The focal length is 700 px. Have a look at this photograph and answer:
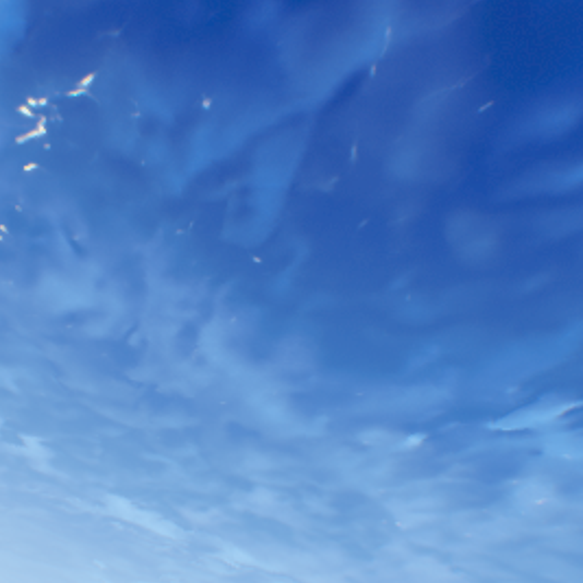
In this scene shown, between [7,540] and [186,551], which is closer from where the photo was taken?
[186,551]

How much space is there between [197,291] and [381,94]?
4818 millimetres

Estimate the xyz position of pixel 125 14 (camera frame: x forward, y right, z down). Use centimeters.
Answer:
(789, -189, -302)

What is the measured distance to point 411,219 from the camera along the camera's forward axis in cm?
964

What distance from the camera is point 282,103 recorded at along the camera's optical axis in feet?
27.9

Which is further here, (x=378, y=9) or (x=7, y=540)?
(x=7, y=540)

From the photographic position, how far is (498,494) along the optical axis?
1562cm

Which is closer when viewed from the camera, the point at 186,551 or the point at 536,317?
the point at 536,317

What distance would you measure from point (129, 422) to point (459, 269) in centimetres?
949

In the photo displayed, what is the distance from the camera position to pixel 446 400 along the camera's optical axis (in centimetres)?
1299

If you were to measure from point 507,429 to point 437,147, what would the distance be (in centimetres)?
669

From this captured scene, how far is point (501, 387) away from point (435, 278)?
2993 millimetres

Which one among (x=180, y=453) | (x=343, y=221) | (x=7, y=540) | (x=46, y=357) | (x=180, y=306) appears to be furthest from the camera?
(x=7, y=540)

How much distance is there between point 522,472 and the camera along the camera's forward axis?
1460cm

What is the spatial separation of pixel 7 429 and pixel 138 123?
41.8ft

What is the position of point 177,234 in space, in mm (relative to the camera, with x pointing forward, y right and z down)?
(10657, -1791, -823)

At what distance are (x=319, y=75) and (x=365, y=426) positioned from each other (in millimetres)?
8133

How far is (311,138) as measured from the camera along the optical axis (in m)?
8.85

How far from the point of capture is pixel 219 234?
10505 mm

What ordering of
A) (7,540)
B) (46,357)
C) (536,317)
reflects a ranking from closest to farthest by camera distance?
(536,317), (46,357), (7,540)

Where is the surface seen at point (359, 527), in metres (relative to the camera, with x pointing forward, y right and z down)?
(18.92, 1.74, 6.48)

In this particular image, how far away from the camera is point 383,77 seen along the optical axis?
8072 mm

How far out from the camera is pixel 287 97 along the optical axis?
27.7 feet
